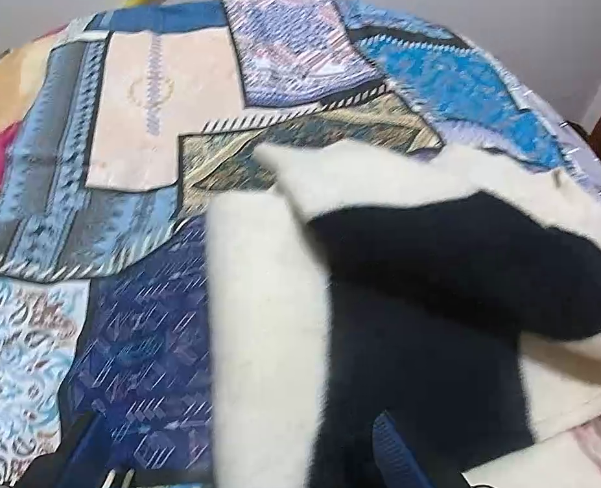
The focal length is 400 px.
is the spot at pixel (564, 207) further away than 10 centimetres from cam
Answer yes or no. -> Yes.
Say the depth of the spot at pixel (225, 113). Measure in centimetres. -> About 42.1 centimetres.
Depth estimate for the spot at pixel (228, 140), please. Measure in centimetres. -> About 40.3 centimetres.
What distance separates the spot at pixel (93, 331) from the camera (centimetres)? -> About 20.1 centimetres.
